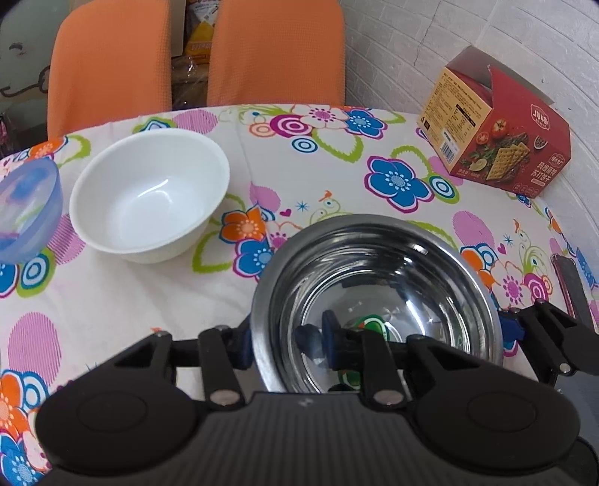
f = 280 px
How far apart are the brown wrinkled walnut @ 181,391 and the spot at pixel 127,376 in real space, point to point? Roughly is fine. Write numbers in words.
not visible
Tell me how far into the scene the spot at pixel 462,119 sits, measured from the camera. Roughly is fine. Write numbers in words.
twenty-eight centimetres
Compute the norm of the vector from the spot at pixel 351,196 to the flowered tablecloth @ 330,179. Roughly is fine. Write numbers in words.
three centimetres
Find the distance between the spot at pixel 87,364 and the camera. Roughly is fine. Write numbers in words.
thirteen centimetres
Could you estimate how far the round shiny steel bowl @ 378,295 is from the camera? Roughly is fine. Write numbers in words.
eighteen centimetres
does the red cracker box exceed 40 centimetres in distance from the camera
no
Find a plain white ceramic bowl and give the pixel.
149,197
